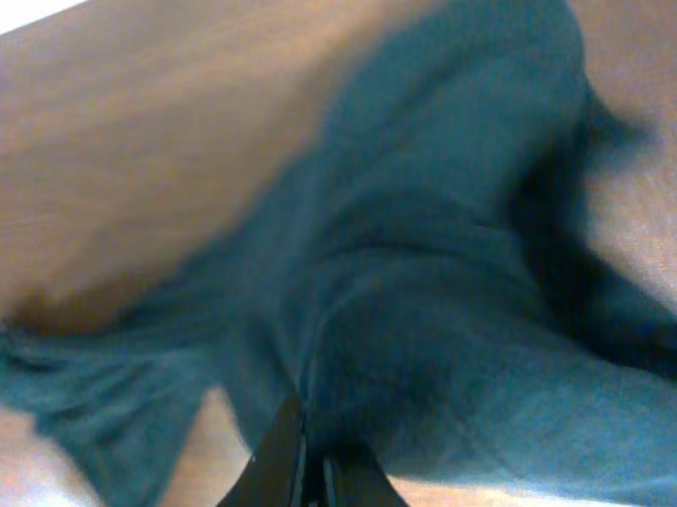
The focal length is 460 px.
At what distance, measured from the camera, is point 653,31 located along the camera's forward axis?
1.084 feet

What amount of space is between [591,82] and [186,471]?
1.474ft

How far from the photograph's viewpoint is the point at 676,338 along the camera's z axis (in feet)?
0.996

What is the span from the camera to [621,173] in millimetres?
327

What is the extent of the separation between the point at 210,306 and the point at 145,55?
0.868 ft

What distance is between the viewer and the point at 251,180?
1.324 ft

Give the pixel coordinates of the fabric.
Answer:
[429,283]

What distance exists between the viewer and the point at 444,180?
34.0cm

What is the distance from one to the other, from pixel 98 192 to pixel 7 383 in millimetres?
209

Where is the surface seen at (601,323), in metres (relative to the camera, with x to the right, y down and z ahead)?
(0.171, 0.046, 0.308)

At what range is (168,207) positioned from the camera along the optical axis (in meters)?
0.425

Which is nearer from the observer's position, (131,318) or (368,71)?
(368,71)

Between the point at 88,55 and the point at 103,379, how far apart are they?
33.8cm

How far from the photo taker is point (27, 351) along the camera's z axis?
425 mm

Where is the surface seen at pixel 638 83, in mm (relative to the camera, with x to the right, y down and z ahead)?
(209, -119, 329)

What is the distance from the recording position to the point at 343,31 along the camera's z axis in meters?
0.393

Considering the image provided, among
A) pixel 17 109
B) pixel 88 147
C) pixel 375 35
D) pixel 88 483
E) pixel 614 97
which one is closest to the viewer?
pixel 614 97

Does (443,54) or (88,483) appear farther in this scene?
(88,483)
